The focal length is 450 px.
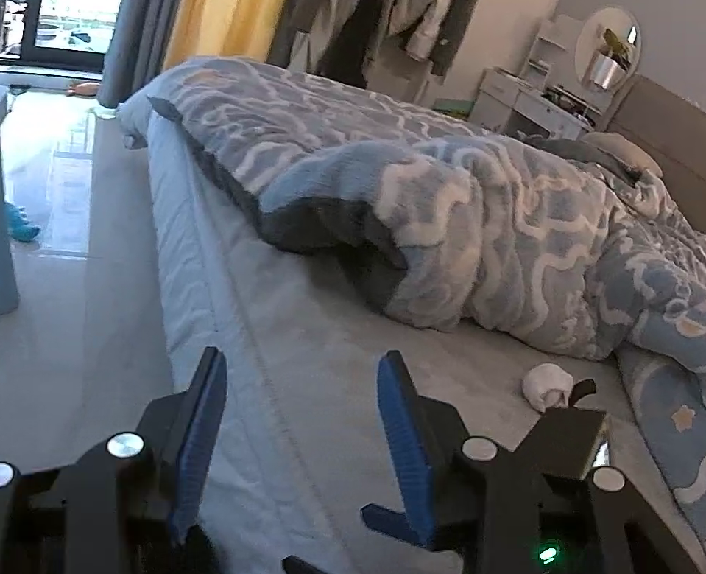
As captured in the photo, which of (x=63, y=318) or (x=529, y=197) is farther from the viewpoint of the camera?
(x=63, y=318)

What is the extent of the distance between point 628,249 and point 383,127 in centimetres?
55.8

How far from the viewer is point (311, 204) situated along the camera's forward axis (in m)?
0.398

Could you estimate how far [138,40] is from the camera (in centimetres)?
147.1

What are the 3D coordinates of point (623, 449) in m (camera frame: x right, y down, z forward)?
(0.324, 0.196, 0.443)

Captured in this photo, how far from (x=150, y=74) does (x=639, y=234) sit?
175.6 cm

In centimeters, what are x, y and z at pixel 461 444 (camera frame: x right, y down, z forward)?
(2.2, 3.2, 8.6)

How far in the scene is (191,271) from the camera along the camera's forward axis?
0.556m

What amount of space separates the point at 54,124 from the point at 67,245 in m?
0.781

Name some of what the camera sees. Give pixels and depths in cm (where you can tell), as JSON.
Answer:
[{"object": "blue quilt", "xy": [488, 230]}, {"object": "crumpled white wad", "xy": [547, 382], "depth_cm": 44.7}]

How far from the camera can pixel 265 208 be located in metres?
0.460

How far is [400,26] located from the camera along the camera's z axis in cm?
190.4

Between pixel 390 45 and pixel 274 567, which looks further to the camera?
pixel 390 45

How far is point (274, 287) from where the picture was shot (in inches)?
17.44

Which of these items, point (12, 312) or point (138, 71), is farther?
point (138, 71)

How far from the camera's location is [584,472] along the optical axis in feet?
0.415

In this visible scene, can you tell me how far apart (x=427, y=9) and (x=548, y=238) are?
5.673ft

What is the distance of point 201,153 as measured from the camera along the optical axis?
0.564 m
